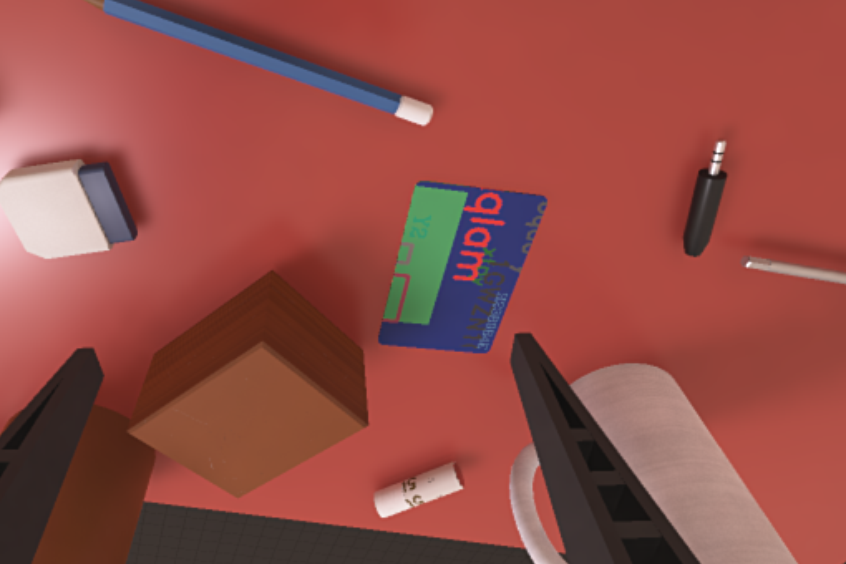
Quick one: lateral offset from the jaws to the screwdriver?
Right by 20.6 cm.
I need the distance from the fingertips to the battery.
23.0 cm.
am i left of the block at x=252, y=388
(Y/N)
N.
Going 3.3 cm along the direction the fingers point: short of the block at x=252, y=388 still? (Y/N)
Y.
